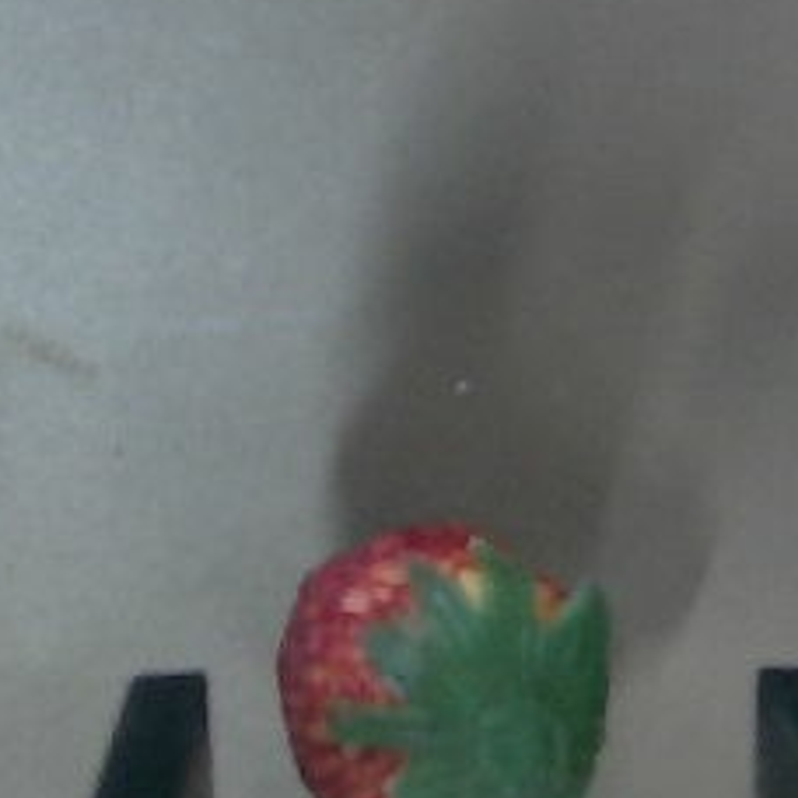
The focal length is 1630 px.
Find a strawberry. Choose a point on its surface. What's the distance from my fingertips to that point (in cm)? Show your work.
Where the fingertips would meet: pixel (483, 762), depth ≈ 16.0 cm
Strawberry: pixel (442, 677), depth ≈ 14.5 cm
Ahead = object depth - fingertip depth = 14.5 - 16.0 = -1.5 cm
Right of the fingertips ≈ -0.5 cm
Down from the fingertips ≈ -1.3 cm
Total distance = sqrt(ahead^2 + right^2 + down^2) = sqrt((-1.5)^2 + (-0.5)^2 + (-1.3)^2) = 2.0 cm
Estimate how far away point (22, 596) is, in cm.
17.8
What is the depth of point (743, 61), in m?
0.150
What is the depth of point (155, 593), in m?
0.176
